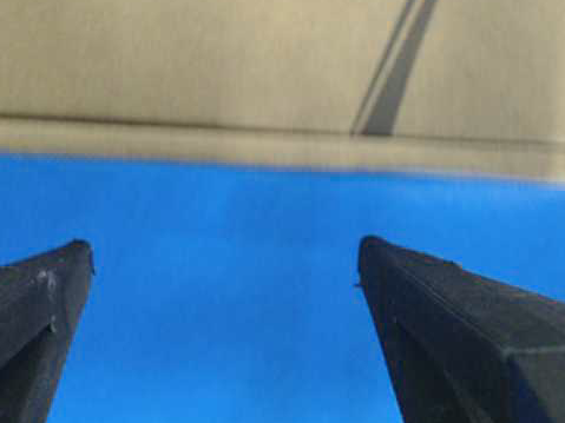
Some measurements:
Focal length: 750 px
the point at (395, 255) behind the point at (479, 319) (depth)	36 mm
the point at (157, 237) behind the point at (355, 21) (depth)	71 mm
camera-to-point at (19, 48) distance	119 mm
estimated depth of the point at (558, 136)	126 mm
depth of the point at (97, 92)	120 mm
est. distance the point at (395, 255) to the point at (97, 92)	64 mm
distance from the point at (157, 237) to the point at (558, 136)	105 mm
